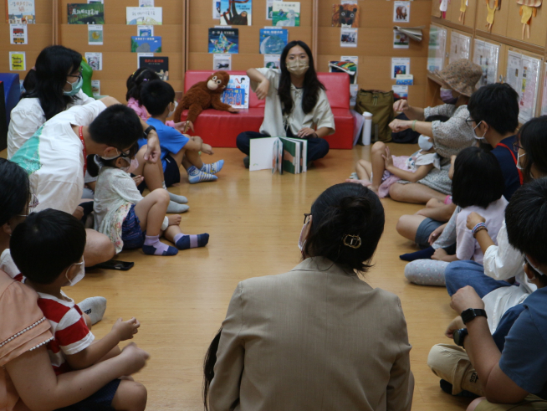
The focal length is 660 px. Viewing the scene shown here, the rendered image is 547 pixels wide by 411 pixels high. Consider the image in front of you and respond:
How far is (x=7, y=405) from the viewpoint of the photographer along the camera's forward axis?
1660mm

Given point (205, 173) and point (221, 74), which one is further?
point (221, 74)

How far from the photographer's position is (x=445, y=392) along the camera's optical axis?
91.0 inches

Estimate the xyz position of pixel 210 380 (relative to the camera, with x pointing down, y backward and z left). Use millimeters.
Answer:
(475, -1784, 172)

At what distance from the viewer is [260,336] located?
1.47 m

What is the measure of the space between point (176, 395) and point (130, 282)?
1.03 m

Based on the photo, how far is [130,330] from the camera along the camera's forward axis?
190cm

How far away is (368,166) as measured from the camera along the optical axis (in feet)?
16.4

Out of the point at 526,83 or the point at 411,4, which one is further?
the point at 411,4

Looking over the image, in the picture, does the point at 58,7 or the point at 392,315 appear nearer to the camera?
the point at 392,315

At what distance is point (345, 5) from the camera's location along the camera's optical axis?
262 inches

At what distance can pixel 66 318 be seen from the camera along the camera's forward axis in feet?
5.84

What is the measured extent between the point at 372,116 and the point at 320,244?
16.1 ft

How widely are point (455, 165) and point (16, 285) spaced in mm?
1928

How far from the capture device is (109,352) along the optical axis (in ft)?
6.72

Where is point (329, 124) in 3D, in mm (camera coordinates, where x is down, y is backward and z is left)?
(-653, -5310, -448)

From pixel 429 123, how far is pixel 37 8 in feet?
14.5

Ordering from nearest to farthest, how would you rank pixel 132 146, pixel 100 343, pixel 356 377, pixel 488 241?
pixel 356 377
pixel 100 343
pixel 488 241
pixel 132 146

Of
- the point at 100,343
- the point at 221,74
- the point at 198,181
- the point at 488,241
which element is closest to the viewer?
the point at 100,343

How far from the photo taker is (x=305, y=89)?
17.4 ft

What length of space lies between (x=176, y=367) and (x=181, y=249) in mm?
1244

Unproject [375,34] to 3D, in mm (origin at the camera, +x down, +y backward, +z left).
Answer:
(-1740, -6743, -1045)

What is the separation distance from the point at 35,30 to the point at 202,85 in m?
2.06
